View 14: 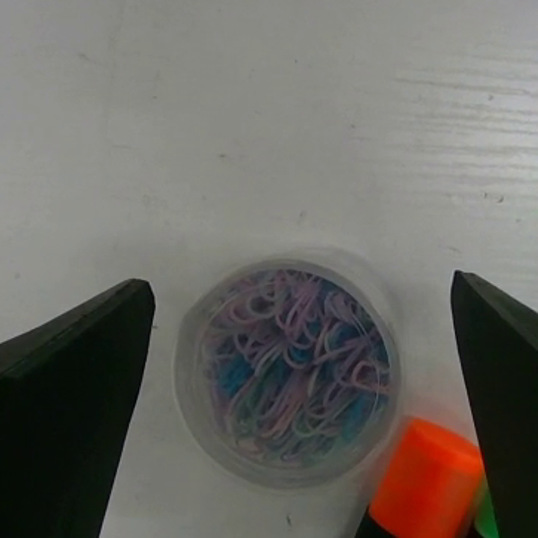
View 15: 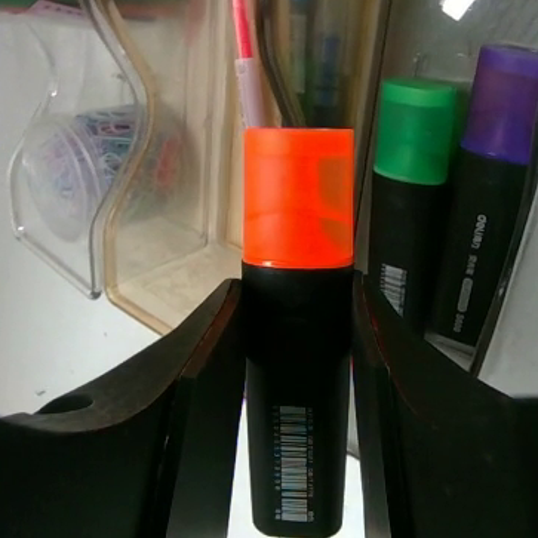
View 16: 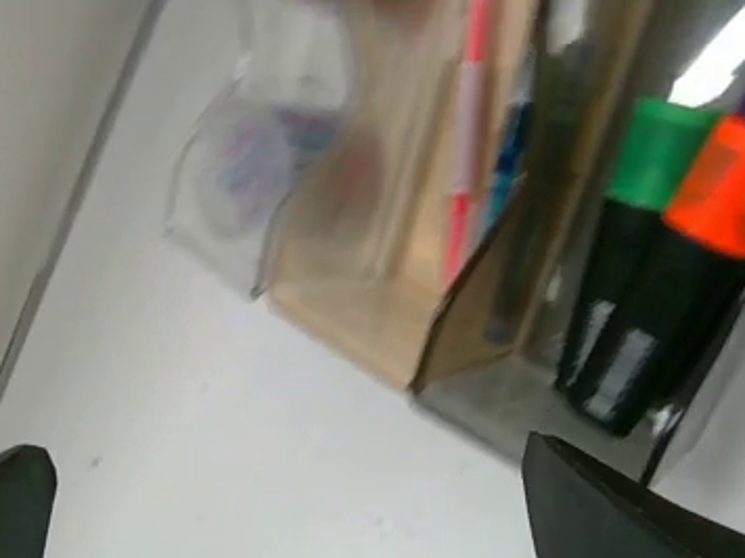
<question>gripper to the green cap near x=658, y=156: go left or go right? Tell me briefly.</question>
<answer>Easy: right.</answer>
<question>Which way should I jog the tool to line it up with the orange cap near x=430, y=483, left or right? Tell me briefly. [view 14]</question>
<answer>Should be right.</answer>
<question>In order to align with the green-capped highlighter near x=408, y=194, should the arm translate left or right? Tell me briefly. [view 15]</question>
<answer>Should be right.</answer>
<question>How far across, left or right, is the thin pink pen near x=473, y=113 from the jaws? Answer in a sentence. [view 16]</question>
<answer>That's 6.6 centimetres to the right.</answer>
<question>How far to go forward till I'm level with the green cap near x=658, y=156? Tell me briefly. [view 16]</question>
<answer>Roughly 12.6 centimetres.</answer>
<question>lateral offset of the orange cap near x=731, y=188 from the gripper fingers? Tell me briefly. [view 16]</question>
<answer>12.1 centimetres to the right or so.</answer>
